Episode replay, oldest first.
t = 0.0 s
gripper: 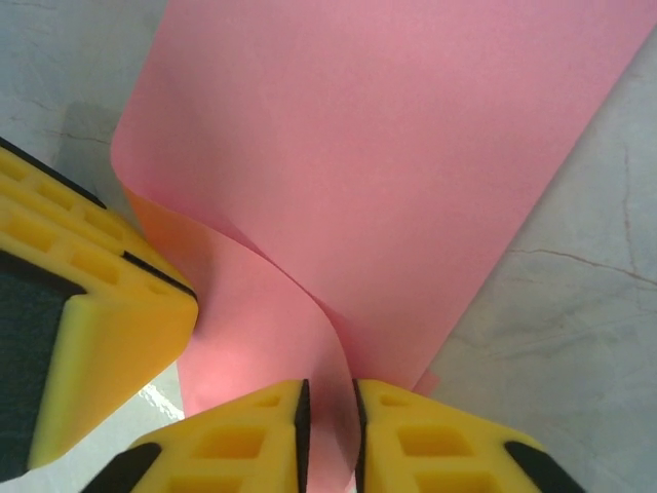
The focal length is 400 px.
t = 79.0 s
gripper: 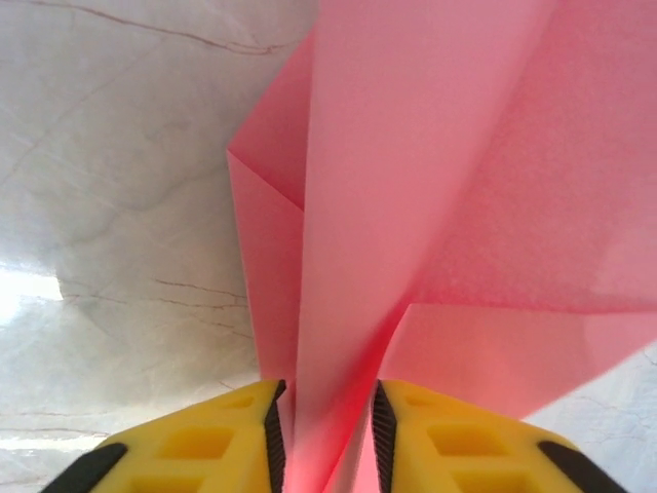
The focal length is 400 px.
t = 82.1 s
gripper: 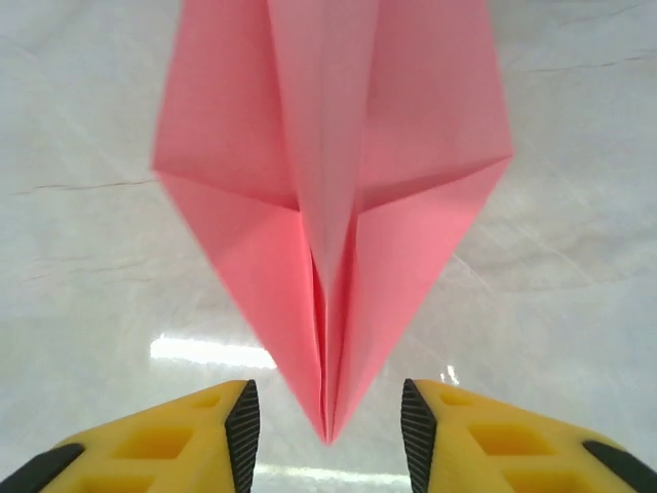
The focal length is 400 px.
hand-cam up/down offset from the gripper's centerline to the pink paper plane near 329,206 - 2.6 cm up.
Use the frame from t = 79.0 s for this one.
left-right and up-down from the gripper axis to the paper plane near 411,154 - 1.8 cm to the right, then 5.1 cm up.
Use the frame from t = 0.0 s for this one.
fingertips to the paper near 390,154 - 5.7 cm.
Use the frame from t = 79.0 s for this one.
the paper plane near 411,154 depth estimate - 9.0 cm.
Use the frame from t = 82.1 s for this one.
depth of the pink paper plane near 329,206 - 13.1 cm.
